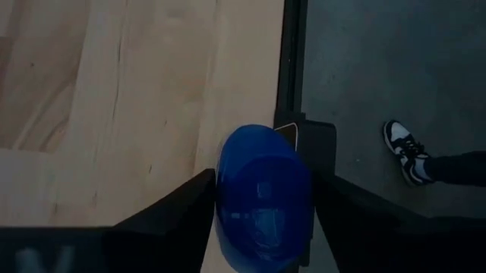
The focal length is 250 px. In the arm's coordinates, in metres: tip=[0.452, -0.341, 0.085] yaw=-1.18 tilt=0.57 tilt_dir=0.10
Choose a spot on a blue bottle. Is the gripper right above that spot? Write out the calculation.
Blue bottle: at (262, 192)
Going straight down, the gripper lands at: (267, 181)
Gap right in the picture ≈ -0.005 m
Gap up in the picture ≈ -0.005 m
Picture right, in the arm's axes = (cos(yaw), sin(yaw)) = (cos(-1.18), sin(-1.18)) = (0.381, -0.925)
Picture up, in the arm's axes = (-sin(yaw), cos(yaw)) = (0.925, 0.381)
Move = gap right × picture right + gap up × picture up = -0.005 × (0.381, -0.925) + (-0.005) × (0.925, 0.381) = (-0.007, 0.003) m
New position = tip + move = (0.452, -0.341) + (-0.007, 0.003) = (0.445, -0.338) m
Distance to move = √((-0.007)² + 0.003²) = 0.008 m
Lined up (within 0.02 m)? 0.008 < 0.02, so yes
